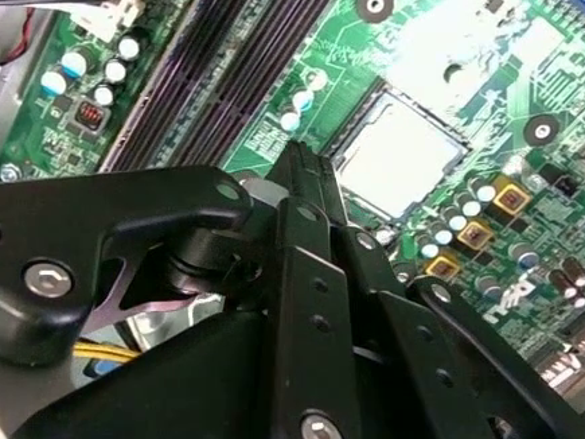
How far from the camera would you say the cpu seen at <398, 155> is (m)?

0.187

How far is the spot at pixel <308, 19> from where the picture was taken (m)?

0.165

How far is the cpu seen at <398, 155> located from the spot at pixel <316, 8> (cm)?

5.7

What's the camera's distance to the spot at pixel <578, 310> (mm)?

234

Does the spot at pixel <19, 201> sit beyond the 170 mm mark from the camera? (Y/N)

N

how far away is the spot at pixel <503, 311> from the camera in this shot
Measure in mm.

233

